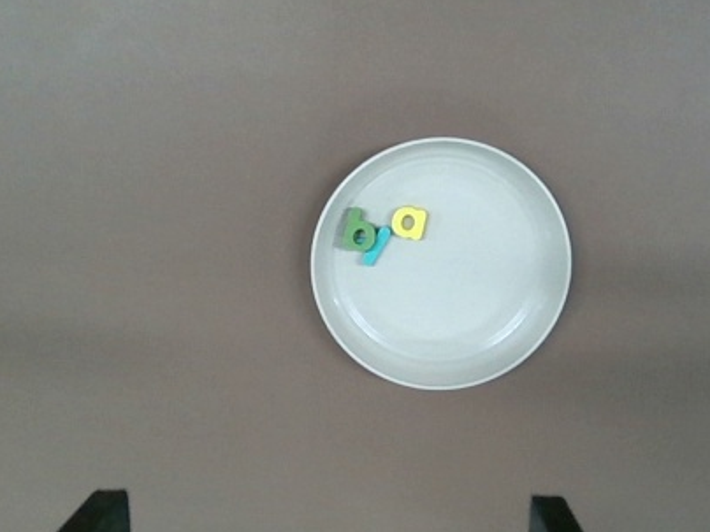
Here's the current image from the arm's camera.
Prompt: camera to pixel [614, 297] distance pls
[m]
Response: 0.536 meters

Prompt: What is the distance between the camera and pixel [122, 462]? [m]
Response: 0.600 meters

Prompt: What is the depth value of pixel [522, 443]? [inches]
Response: 22.5 inches

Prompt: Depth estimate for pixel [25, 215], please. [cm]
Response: 55.2 centimeters

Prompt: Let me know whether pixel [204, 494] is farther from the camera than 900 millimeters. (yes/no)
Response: No

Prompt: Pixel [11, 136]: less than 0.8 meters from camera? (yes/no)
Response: Yes

